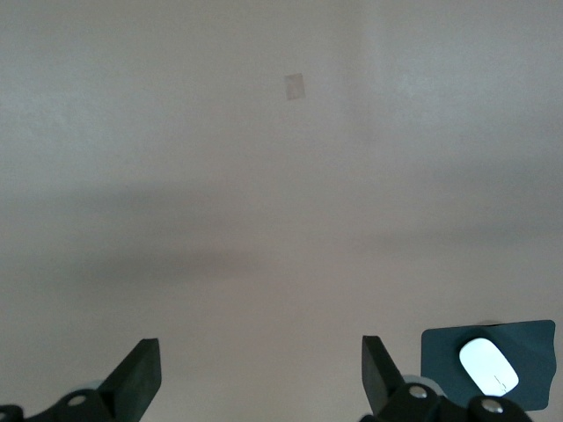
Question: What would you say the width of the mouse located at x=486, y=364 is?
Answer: For the mouse located at x=486, y=364, the width is 5.9 centimeters.

